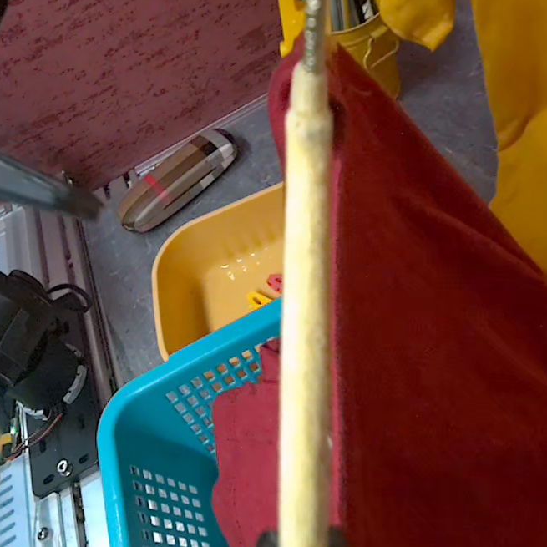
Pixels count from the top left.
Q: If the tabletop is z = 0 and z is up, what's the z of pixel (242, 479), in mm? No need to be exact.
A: 109 millimeters.
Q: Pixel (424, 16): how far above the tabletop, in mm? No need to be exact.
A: 178 millimeters.
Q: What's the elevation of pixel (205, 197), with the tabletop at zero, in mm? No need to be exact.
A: 0 millimeters.
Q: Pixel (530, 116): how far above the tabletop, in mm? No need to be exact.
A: 63 millimeters.
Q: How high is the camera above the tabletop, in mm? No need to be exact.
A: 443 millimeters.
